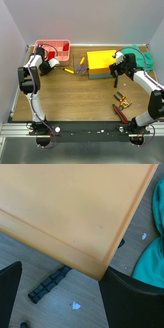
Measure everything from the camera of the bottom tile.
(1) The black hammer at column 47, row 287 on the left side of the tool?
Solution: Yes.
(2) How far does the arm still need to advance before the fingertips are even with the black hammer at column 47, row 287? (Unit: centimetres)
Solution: 2.0
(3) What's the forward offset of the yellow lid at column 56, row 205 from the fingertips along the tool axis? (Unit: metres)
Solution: 0.014
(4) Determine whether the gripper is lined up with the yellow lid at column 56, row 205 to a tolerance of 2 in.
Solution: No.
